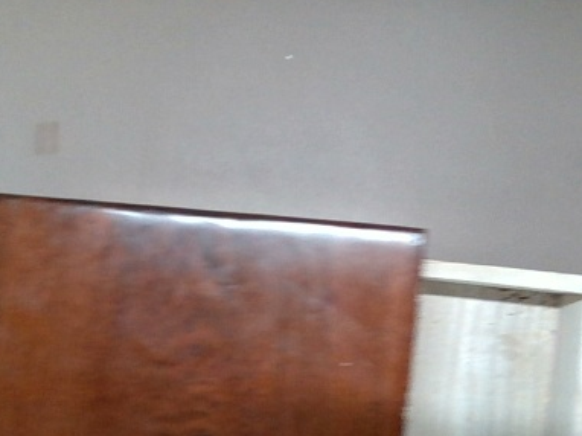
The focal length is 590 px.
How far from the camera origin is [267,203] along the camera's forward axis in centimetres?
51.2

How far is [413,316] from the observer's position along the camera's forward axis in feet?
0.951

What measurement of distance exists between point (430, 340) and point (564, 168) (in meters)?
0.217

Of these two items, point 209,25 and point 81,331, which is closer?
point 81,331

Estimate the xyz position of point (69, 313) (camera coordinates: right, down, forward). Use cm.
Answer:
(-11.7, 5.0, 30.3)

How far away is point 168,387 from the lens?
295mm

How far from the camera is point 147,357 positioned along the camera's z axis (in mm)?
297

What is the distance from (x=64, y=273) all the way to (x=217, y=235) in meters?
0.084

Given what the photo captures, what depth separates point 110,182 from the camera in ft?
1.721

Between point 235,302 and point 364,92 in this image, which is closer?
point 235,302

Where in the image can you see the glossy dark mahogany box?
(166, 410)

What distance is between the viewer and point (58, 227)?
1.012 feet

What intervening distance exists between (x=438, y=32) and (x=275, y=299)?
0.323 m

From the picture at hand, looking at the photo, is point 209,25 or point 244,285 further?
point 209,25

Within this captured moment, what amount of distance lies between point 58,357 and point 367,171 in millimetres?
301

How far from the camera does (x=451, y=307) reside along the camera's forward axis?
37.2 centimetres

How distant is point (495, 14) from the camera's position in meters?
0.516

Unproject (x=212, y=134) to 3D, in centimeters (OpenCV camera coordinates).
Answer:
(-6.9, -7.1, 52.2)
